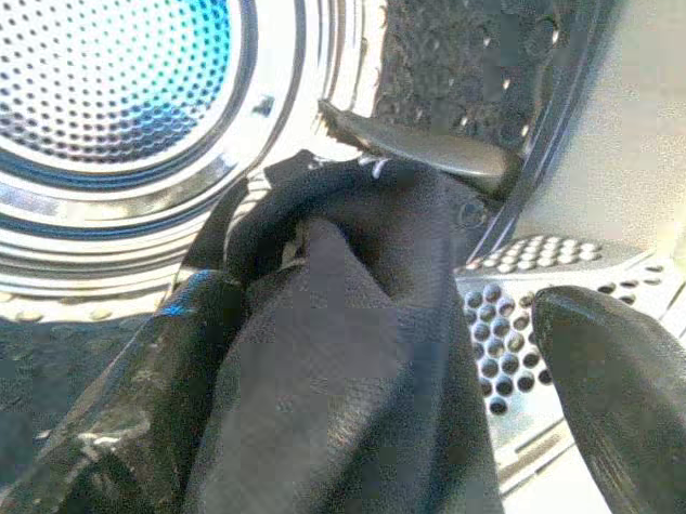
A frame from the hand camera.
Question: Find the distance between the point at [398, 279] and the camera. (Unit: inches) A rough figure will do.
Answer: about 3 inches

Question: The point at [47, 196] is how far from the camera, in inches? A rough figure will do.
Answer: about 19 inches

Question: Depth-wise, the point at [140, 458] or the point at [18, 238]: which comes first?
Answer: the point at [140, 458]

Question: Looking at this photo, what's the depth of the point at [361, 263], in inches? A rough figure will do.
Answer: about 3 inches

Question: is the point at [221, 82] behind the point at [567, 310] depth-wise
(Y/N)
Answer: Y

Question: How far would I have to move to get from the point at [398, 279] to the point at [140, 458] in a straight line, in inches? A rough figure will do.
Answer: about 2 inches

